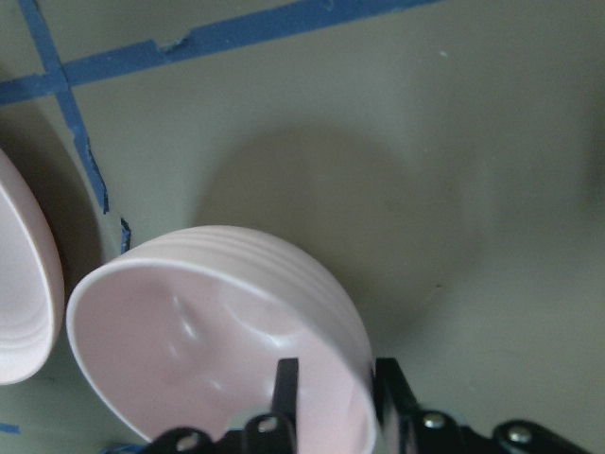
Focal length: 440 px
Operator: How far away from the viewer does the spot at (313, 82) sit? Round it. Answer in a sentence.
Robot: Seen from the camera, the spot at (313, 82) lies at a depth of 16 cm.
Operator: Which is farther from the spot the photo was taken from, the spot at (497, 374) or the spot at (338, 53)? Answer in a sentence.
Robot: Comparing how far the spot at (497, 374) and the spot at (338, 53) are from the camera, the farther is the spot at (497, 374).
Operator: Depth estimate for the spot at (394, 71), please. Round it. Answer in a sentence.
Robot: The camera is separated from the spot at (394, 71) by 15 cm.
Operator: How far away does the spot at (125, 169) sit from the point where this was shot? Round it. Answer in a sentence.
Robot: From the viewpoint of this photo, the spot at (125, 169) is 20 cm away.
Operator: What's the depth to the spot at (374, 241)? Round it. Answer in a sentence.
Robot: The estimated depth of the spot at (374, 241) from the camera is 18 cm.
